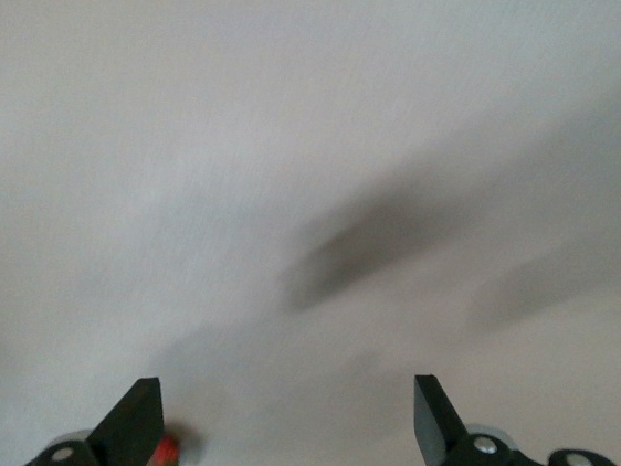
- Kindly provide the distance between the surface at (x=309, y=402) and the surface at (x=474, y=176).
- 13.9 cm
- Kindly provide the distance between the surface at (x=466, y=229) and the surface at (x=493, y=247).
- 1.4 cm
- Kindly provide the distance between the surface at (x=239, y=76) and the surface at (x=144, y=281).
- 11.1 cm
- nearer the camera? the surface at (x=474, y=176) or the surface at (x=144, y=281)
- the surface at (x=474, y=176)
- I want to know how far the surface at (x=309, y=402) is from the camera.
- 22.2 cm
